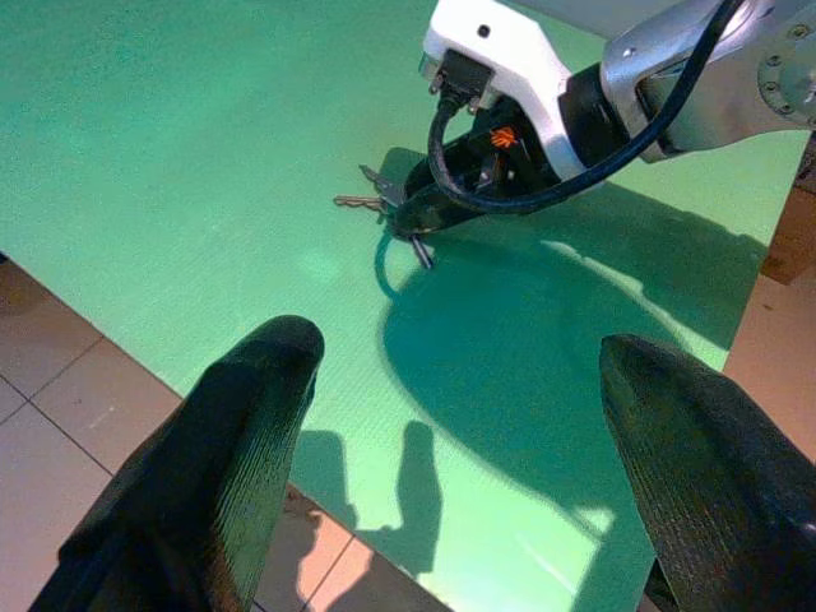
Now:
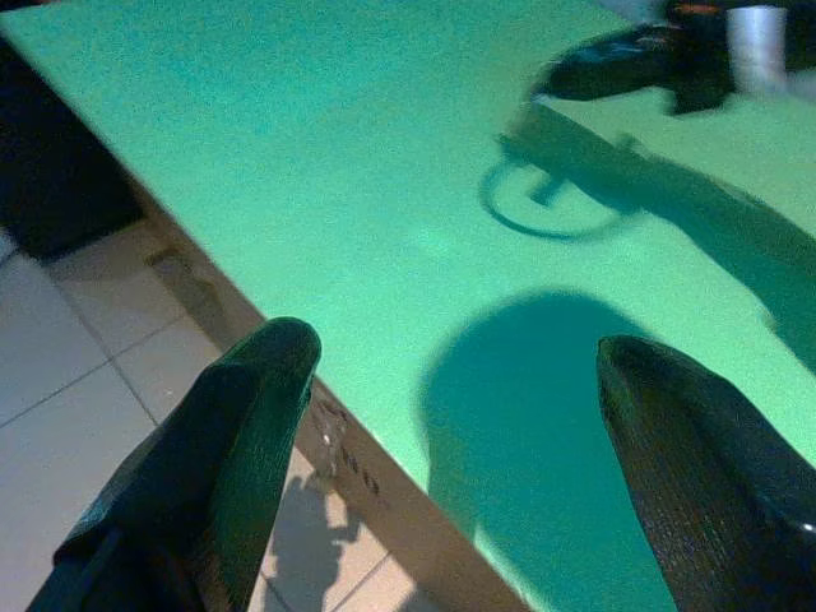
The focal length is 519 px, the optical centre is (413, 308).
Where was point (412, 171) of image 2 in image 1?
[295, 199]
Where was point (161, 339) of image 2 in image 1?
[79, 369]
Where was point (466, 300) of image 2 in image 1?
[356, 317]
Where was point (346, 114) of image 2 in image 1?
[226, 148]
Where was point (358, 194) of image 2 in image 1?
[248, 229]
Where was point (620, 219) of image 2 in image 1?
hidden
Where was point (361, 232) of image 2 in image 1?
[254, 266]
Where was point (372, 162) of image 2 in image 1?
[257, 195]
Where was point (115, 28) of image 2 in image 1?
out of view
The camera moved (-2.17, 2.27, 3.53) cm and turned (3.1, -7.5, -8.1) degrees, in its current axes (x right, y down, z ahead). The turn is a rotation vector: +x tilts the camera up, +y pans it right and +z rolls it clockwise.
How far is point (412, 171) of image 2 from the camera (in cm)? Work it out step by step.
Same point in image 1: (295, 199)
Lens distortion: small
Without the rotation = (295, 199) rotated by (-3.1, 7.5, 8.1) degrees = (379, 219)
Disparity in y = 219 - 171 = 48 px
Pixels from centre = 219 - 308 = -89 px
Depth = (focal length * move down - pixels from centre * move ahead) / disparity = (519 * 2.27 - (-89) * 3.53) / 48 = (1178.13 - (-314.17)) / 48 = 1492.3 / 48 = 31.1 cm
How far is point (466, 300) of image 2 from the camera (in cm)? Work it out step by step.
Same point in image 1: (356, 317)
Lens distortion: small
Without the rotation = (356, 317) rotated by (-3.1, 7.5, 8.1) degrees = (421, 342)
Disparity in x = 421 - 466 = -45 px
Pixels from centre = 421 - 413 = 8 px
Depth = (focal length * move right - pixels from centre * move ahead) / disparity = (519 * (-2.17) - 8 * 3.53) / (-45) = (-1126.23 - 28.24) / (-45) = -1154.47 / (-45) = 25.7 cm
